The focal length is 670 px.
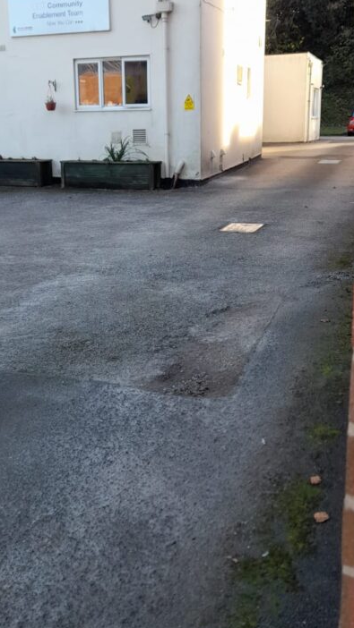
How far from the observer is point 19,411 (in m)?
3.86

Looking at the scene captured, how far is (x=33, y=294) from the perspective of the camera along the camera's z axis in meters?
6.27

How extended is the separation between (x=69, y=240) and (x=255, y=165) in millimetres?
10980

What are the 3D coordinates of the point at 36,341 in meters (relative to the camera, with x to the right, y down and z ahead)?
(-1.05, 0.20, 5.00)

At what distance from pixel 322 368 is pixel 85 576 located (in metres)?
2.28

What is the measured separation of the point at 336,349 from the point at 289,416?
3.58 feet

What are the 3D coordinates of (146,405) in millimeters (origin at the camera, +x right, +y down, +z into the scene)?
(-177, 526, 3901)

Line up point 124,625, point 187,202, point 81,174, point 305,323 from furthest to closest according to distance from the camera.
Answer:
point 81,174
point 187,202
point 305,323
point 124,625

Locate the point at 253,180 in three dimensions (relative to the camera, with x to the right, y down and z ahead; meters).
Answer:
(1.79, -3.16, 15.62)

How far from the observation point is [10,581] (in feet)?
8.17

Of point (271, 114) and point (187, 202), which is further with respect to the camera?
point (271, 114)

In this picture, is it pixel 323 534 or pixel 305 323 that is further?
pixel 305 323

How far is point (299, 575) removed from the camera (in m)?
2.46

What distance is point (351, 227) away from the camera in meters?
9.48

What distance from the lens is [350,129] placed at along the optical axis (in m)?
31.9

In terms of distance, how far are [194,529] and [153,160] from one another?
1251 centimetres

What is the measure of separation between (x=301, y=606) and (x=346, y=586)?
1.15 m

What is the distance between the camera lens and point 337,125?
3780 cm

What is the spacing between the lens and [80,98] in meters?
14.9

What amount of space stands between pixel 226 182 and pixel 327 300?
32.6 ft

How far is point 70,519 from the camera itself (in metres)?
2.86

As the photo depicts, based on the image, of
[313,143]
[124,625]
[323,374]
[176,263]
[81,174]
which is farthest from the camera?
[313,143]

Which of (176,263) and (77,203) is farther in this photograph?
(77,203)
